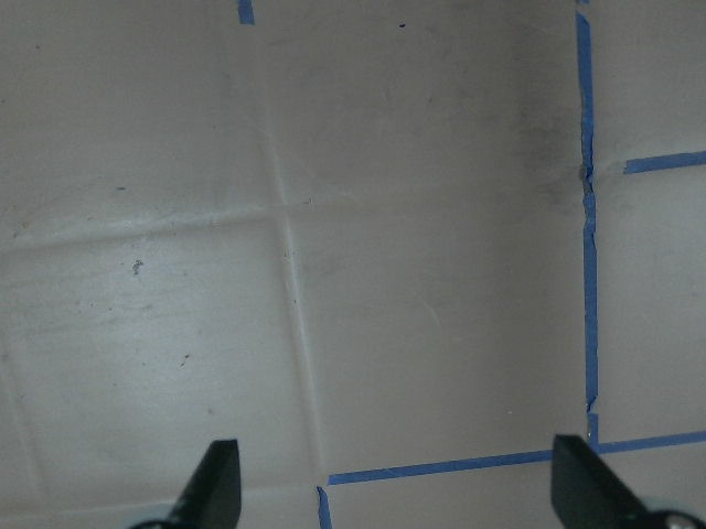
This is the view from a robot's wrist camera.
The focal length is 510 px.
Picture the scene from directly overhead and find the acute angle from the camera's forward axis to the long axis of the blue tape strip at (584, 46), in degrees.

Roughly 9°.

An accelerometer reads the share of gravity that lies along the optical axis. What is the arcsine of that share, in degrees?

Roughly 77°.

